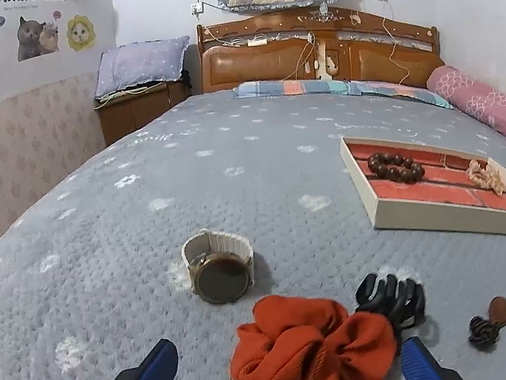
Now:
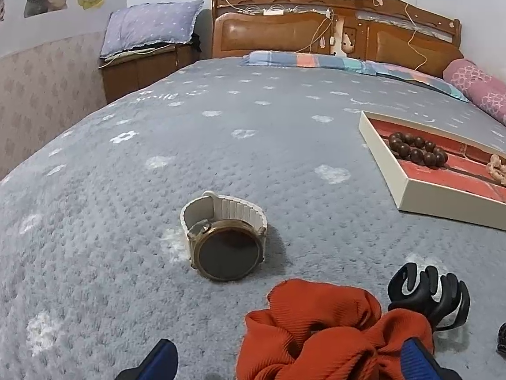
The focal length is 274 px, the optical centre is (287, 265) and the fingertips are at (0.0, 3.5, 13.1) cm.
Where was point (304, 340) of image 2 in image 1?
[276, 339]
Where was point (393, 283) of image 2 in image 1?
[359, 292]
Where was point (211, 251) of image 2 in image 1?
[209, 279]
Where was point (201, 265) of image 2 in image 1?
[202, 291]
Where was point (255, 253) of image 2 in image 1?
[245, 278]
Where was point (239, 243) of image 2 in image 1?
[234, 271]
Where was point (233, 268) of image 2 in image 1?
[228, 292]
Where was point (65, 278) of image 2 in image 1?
[87, 308]
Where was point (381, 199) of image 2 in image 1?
[359, 220]
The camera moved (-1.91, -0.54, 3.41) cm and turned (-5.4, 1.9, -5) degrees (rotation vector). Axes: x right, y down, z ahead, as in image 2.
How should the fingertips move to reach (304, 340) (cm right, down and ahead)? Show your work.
Same point in image 1: (276, 339)
Lens distortion: small
With the camera's turn undone = (276, 339) rotated by (5.4, -1.9, 5) degrees = (262, 310)
Shift in x = 262 - 304 = -42 px
Pixels from centre = 262 - 287 = -25 px
Depth = (focal length * move right - pixels from centre * move ahead) / shift = (274 * (-1.91) - (-25) * 3.41) / (-42) = (-523.34 - (-85.25)) / (-42) = -438.09 / (-42) = 10.4 cm
Right of the camera = (x - centre x) * depth / focal length = (304 - 287) * 10.4 / 274 = 0.6 cm
Down from the camera = (y - centre y) * depth / focal length = (340 - 265) * 10.4 / 274 = 2.8 cm
Offset = (right, down, depth) - fingertips = (0.6, 2.8, 10.4) - (0.0, 3.5, 13.1) = (0.6, -0.7, -2.7) cm
Between the fingers? maybe
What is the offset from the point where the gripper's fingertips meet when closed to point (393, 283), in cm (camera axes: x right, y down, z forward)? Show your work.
Same point in image 1: (359, 292)
Lens distortion: too large to triangulate
Depth: about 14.2 cm
Right of the camera: about 5.8 cm
Down from the camera: about 1.0 cm
Offset = (right, down, depth) - fingertips = (5.8, 1.0, 14.2) - (0.0, 3.5, 13.1) = (5.8, -2.5, 1.1) cm
Between the fingers? no
